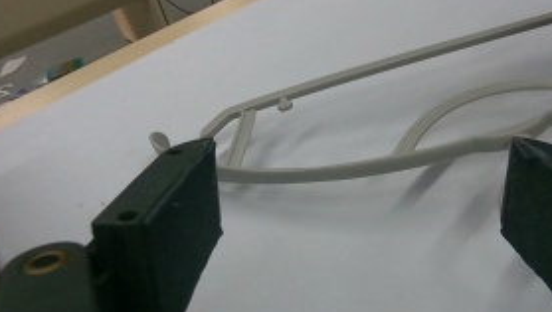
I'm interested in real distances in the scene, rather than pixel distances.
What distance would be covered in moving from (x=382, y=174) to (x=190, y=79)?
0.213 m

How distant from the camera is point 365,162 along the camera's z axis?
24.6cm

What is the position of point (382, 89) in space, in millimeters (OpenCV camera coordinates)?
(82, -51, 321)

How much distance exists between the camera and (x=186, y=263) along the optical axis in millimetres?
85

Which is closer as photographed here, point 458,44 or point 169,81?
point 458,44

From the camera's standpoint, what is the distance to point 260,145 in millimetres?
305

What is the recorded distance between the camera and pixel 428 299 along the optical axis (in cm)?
19.3

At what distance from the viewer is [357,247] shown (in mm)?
223

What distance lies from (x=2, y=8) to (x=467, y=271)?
158.8 centimetres

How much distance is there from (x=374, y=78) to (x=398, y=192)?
124 mm

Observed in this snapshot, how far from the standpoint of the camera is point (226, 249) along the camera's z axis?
24.3cm

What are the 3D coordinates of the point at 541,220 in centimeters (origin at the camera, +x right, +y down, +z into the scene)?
(5.5, 1.4, 8.4)

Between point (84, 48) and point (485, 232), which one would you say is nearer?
point (485, 232)

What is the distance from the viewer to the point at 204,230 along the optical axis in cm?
9.4

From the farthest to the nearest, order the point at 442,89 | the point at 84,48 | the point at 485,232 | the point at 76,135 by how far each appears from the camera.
the point at 84,48 > the point at 76,135 > the point at 442,89 > the point at 485,232

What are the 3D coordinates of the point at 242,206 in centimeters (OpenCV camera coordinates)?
(-1.9, 3.0, 26.5)

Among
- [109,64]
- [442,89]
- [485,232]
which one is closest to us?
[485,232]

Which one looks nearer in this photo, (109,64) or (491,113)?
(491,113)

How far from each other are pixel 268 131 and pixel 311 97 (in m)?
0.047

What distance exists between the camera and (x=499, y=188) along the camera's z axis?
22.9 centimetres

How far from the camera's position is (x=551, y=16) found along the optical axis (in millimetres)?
293

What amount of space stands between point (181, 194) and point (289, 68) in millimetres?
305

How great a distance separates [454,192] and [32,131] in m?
0.343
